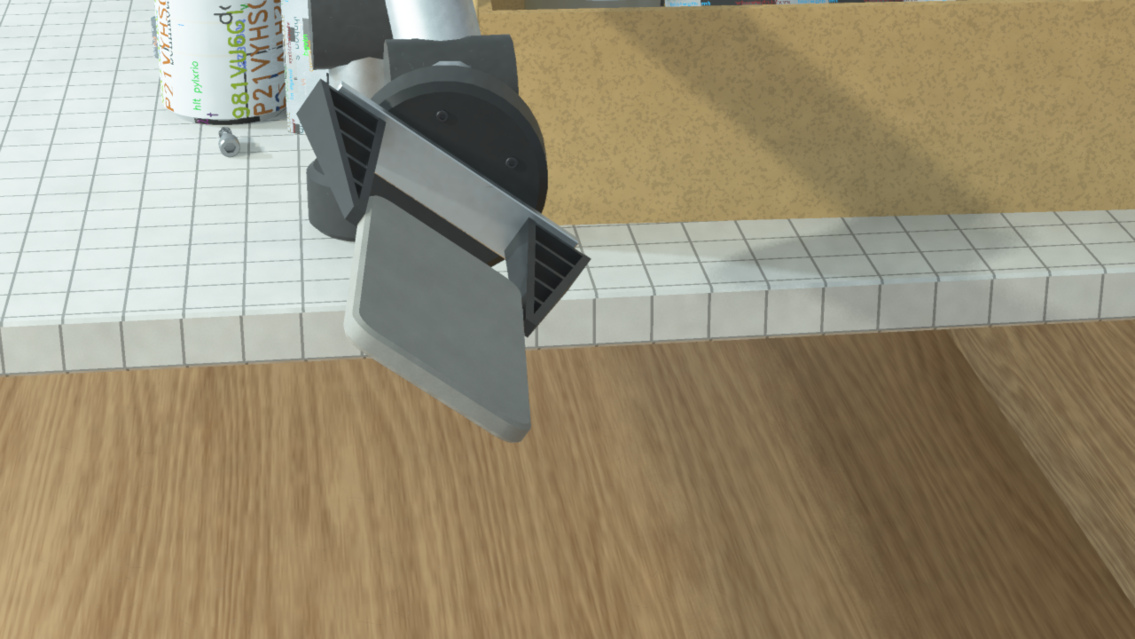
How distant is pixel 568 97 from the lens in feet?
4.01

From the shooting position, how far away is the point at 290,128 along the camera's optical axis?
1.40 metres

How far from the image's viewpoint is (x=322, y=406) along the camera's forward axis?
99.07 inches

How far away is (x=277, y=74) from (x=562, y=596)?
85.1 cm

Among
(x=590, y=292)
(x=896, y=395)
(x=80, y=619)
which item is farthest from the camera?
(x=896, y=395)

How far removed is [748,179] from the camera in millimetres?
1248

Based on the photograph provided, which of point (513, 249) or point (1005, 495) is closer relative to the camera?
point (513, 249)

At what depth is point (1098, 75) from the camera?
1238mm

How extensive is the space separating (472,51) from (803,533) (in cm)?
127.6

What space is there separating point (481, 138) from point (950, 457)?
5.107ft

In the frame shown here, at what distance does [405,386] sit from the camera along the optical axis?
2565 millimetres

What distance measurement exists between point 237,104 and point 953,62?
1.464ft

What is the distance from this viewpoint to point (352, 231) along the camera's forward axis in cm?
122.2

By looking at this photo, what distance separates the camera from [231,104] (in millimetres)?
1401

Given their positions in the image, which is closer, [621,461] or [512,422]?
[512,422]

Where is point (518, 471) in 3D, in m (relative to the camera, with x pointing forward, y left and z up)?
(2.371, 0.051, -0.158)

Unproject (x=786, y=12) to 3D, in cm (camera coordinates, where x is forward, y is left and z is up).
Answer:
(121.2, -11.6, 16.3)
